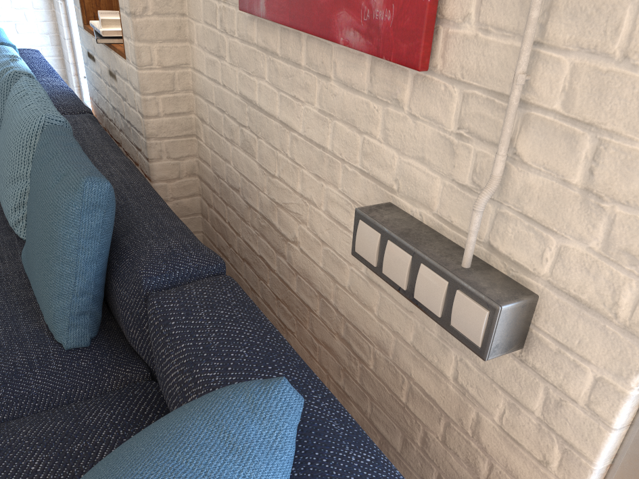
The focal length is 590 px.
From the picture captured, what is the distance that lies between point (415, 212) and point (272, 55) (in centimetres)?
64

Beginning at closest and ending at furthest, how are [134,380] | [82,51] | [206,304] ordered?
[206,304]
[134,380]
[82,51]

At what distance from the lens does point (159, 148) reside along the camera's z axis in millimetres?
2153

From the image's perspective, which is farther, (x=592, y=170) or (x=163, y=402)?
(x=163, y=402)

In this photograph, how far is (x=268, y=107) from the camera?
5.32 feet

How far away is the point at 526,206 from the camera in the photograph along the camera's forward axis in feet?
2.93

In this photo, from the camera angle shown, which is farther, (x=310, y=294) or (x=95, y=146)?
(x=95, y=146)

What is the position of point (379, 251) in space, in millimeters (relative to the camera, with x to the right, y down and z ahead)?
(112, 24, 1111)

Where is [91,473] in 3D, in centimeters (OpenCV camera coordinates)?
(-33, 33, 80)

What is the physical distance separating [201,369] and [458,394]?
1.60 feet

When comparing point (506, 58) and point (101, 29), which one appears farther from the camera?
point (101, 29)

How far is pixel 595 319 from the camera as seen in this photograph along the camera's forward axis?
0.81 metres

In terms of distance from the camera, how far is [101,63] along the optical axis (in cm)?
250

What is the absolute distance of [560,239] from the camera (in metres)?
0.84

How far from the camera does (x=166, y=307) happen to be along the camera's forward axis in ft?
4.06

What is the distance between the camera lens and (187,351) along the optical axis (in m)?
1.12

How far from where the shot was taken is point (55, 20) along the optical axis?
14.3 ft

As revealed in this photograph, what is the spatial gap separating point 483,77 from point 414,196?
26cm

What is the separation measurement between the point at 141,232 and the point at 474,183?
87 cm

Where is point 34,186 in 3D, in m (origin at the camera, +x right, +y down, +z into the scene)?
(-0.72, -0.13, 1.54)

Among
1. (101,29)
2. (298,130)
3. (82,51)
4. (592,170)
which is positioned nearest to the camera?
(592,170)

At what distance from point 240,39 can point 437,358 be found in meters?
1.04

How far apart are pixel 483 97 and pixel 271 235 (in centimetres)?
92
